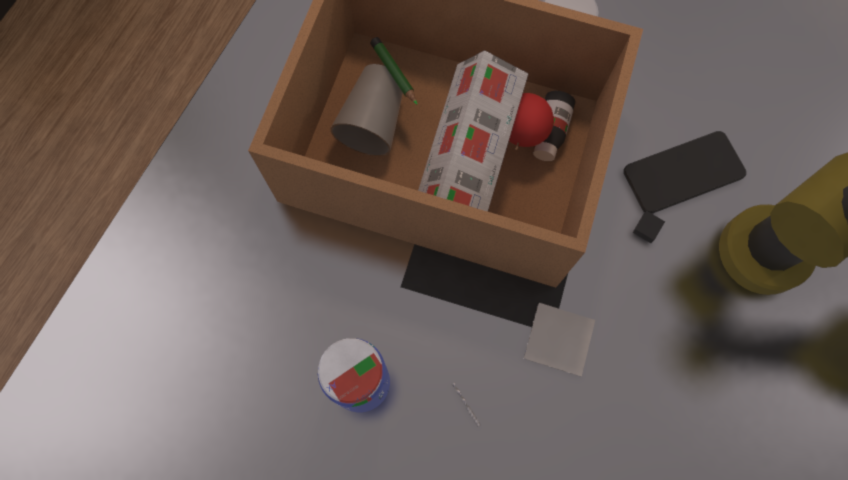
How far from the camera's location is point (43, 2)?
2097mm

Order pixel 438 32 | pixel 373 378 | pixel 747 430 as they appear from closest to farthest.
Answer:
pixel 373 378 < pixel 747 430 < pixel 438 32

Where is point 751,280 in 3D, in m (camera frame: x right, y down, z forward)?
(0.426, 0.053, 0.891)

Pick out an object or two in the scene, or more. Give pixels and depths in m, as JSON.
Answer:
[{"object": "box", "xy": [474, 131], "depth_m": 0.840}, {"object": "cup", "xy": [369, 113], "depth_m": 0.899}]

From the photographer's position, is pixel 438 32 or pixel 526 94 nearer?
pixel 526 94

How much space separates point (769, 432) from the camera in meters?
0.866

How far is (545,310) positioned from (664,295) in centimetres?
16.3

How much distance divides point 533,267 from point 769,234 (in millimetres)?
292

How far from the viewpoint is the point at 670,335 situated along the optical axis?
2.958ft

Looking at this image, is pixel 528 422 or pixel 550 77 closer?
pixel 528 422

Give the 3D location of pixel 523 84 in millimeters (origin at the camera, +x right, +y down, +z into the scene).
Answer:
(127, -198, 871)

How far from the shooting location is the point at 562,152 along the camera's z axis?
974mm

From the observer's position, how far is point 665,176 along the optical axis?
95.9 cm

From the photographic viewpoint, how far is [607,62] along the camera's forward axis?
35.60 inches

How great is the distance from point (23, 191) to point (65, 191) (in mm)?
117

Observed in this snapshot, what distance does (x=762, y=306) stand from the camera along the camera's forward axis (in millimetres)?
914

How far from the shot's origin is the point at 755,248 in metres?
0.885

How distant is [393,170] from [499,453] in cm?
40.4
